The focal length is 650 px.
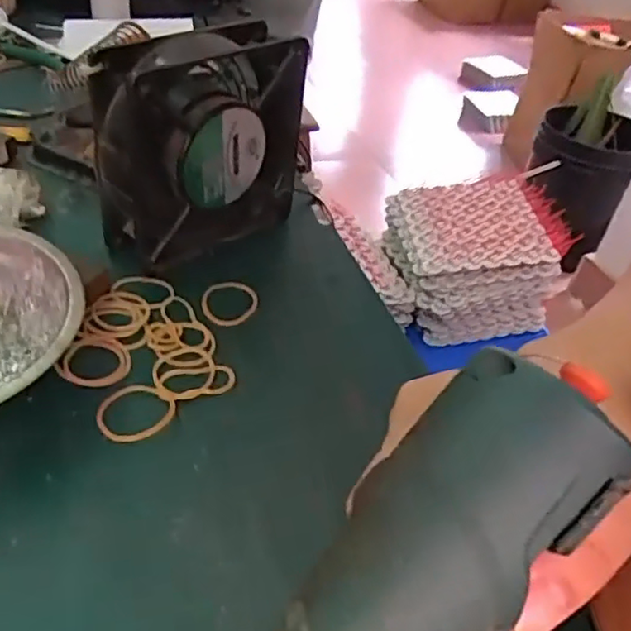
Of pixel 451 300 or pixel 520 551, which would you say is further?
pixel 451 300

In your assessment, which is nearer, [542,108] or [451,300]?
[451,300]

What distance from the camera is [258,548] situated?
9.93 inches

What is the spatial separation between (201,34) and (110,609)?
0.285 metres

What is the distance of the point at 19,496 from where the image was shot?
25.6 centimetres

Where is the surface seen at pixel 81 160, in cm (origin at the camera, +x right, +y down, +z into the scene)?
(-16.3, -10.8, 44.0)

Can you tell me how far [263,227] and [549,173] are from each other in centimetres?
145.4

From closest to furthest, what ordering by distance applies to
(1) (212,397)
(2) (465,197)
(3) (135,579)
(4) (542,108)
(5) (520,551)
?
(5) (520,551) → (3) (135,579) → (1) (212,397) → (2) (465,197) → (4) (542,108)

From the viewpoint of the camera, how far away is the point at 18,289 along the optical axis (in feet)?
1.046

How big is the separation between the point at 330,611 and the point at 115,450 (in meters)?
0.169

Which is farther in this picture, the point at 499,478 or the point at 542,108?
the point at 542,108

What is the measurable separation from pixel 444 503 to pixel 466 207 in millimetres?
1027

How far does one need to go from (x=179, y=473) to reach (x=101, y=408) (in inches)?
2.01

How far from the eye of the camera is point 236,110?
34.9 cm

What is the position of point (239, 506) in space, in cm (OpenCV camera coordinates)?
(-3.1, 7.8, 26.6)

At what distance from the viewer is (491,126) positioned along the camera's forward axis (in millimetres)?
2594

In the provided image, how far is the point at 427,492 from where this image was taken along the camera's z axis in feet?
0.453

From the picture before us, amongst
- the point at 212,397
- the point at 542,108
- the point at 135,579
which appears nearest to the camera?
the point at 135,579

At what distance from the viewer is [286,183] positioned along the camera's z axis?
42.0 cm

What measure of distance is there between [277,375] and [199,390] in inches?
1.66

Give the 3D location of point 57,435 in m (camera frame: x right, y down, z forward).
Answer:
(-0.114, 0.053, 0.281)

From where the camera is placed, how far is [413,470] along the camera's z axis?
0.141 m

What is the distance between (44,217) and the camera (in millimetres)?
398
